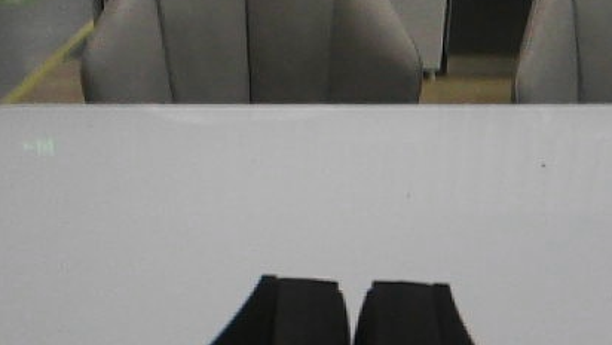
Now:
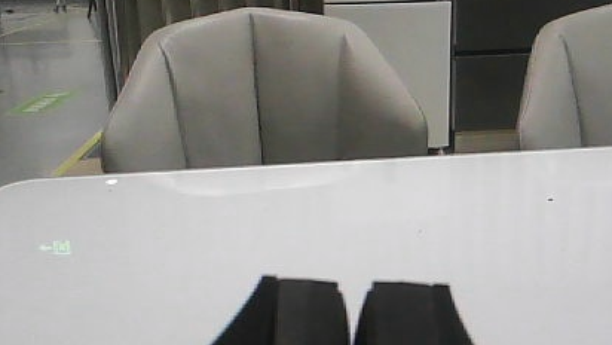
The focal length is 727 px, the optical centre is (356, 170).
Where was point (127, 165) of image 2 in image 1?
[109, 94]
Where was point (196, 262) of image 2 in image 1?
[179, 215]
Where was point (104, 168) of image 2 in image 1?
[86, 94]
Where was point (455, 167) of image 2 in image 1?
[446, 119]
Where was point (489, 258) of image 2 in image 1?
[478, 229]
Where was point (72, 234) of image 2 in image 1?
[50, 173]
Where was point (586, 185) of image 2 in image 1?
[580, 148]
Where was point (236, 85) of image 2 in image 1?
[226, 9]
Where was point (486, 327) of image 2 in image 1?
[471, 311]
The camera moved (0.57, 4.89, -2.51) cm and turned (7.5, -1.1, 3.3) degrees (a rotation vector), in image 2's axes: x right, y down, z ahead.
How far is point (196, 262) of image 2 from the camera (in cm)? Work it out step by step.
Match in image 1: (179, 215)
Lens distortion: small
Corrected for the turn = (179, 215) rotated by (-7.5, 1.1, -3.3) degrees = (196, 321)
Shift in y = 321 - 262 = 59 px
Pixels from centre = 321 - 170 = 151 px
Depth = (focal length · move down - pixels from centre · move ahead) / shift = (727 · 4.89 - 151 · (-2.51)) / 59 = (3555.03 - (-379.01)) / 59 = 3934.04 / 59 = 66.7 cm
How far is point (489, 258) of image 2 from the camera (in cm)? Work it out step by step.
Match in image 1: (478, 229)
Lens distortion: small
Corrected for the turn = (478, 229) rotated by (-7.5, 1.1, -3.3) degrees = (501, 319)
Shift in y = 319 - 258 = 61 px
Pixels from centre = 319 - 170 = 149 px
Depth = (focal length · move down - pixels from centre · move ahead) / shift = (727 · 4.89 - 149 · (-2.51)) / 61 = (3555.03 - (-373.99)) / 61 = 3929.02 / 61 = 64.4 cm
